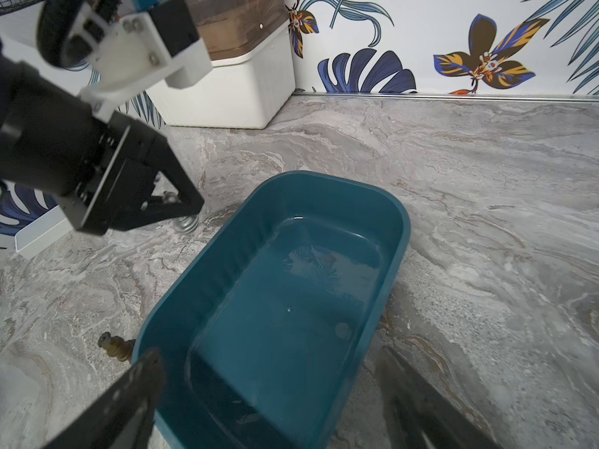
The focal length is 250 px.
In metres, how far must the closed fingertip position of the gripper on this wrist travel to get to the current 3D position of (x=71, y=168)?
0.15

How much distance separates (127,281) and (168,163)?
233 mm

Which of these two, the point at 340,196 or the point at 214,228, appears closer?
the point at 340,196

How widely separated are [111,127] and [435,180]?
0.35 meters

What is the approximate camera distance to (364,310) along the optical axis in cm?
24.7

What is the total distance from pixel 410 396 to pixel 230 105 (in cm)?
51.6

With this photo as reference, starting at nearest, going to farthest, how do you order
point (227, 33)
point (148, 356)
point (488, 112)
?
point (148, 356), point (227, 33), point (488, 112)

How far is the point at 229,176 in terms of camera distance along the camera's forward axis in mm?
426

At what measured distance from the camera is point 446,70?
1.506 feet

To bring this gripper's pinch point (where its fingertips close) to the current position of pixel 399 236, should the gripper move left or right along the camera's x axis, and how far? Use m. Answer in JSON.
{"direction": "right", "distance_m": 0.099}

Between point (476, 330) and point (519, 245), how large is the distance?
102 mm

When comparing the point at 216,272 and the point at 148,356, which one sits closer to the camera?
the point at 148,356

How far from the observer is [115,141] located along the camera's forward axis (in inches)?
5.48

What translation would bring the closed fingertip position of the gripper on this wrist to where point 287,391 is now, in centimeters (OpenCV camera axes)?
(-0.1, 8.2, 11.9)

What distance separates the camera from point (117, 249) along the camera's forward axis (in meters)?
0.36

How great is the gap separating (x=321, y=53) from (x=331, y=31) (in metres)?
0.04

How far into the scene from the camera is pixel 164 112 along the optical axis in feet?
1.88

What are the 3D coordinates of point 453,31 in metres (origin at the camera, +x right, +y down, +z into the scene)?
(0.239, -0.284, 0.419)

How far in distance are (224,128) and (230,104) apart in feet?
0.22

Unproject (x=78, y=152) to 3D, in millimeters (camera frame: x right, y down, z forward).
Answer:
(-130, -39, 132)

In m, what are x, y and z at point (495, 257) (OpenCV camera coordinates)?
(0.187, 0.029, 0.267)

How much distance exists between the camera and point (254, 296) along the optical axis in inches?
10.67

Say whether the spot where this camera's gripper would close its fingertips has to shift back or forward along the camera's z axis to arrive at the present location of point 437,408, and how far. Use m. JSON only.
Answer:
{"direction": "back", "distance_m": 0.024}

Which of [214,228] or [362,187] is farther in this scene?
[214,228]

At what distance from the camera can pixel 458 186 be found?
0.33 metres

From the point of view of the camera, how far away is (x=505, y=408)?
19.6 cm

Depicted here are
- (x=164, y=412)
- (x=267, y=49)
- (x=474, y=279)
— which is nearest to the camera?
(x=164, y=412)
